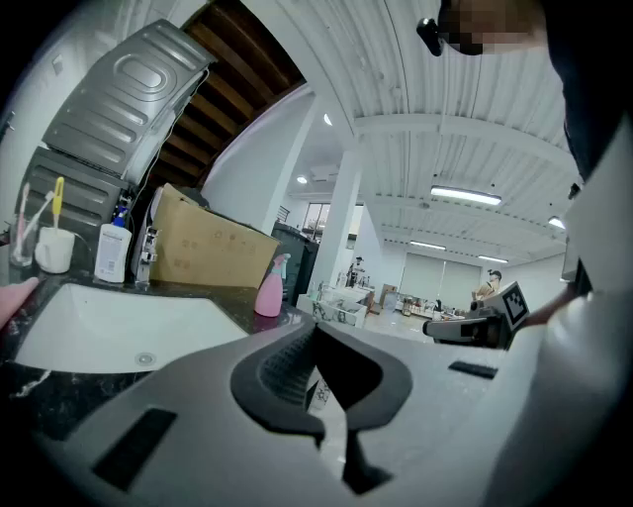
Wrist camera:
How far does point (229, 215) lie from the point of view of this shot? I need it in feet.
4.0
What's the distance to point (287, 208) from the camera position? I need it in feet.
19.1
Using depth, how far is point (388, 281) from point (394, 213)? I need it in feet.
7.6
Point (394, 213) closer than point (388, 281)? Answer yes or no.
Yes.
